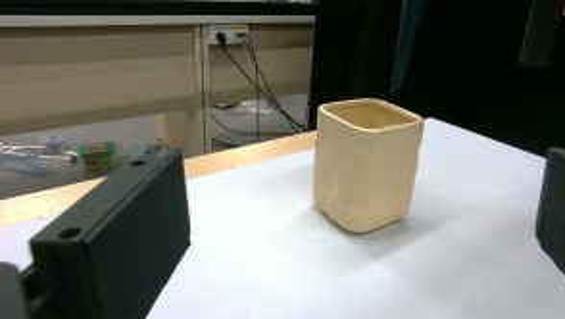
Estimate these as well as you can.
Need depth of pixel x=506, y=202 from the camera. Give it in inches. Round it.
18in
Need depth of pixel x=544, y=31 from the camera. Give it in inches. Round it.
12in
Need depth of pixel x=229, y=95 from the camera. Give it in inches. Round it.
72in
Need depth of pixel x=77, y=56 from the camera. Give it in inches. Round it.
57in
